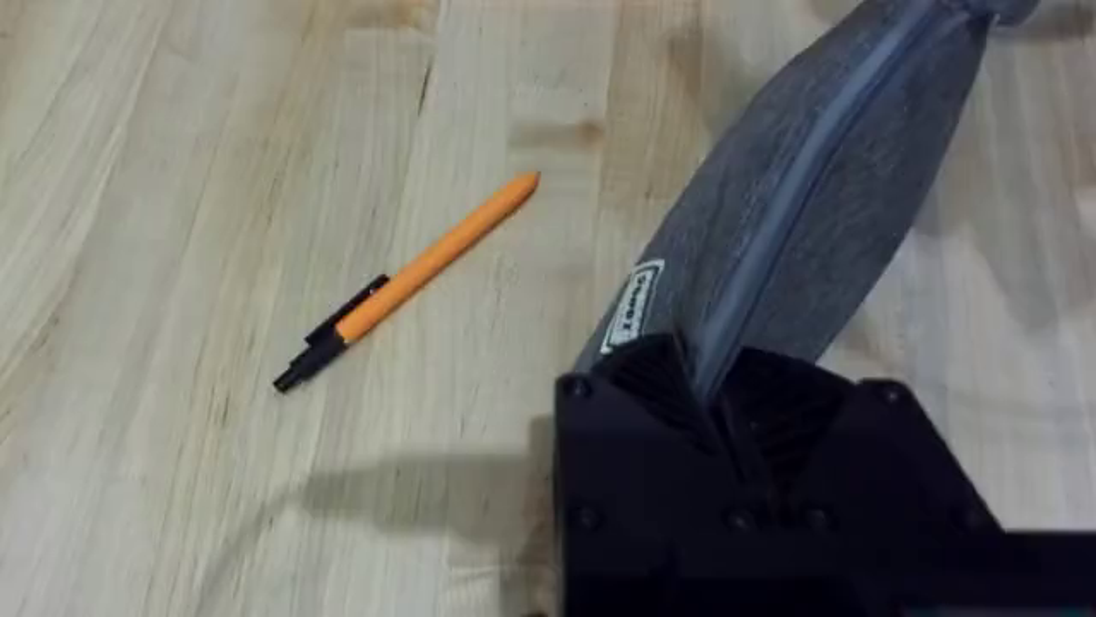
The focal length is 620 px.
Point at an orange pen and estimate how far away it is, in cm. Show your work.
Position in the image: (386, 293)
Endpoints: (274, 386), (532, 173)
Apparent span = sqrt((532 - 274)^2 + (386 - 173)^2) = 335 px
Real span ≈ 14.4 cm
Distance = focal length * real span / apparent span = 620 * 14.4 / 335 = 26.7 cm
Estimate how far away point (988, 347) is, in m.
0.27
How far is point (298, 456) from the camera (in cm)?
25.4
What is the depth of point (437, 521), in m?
0.25
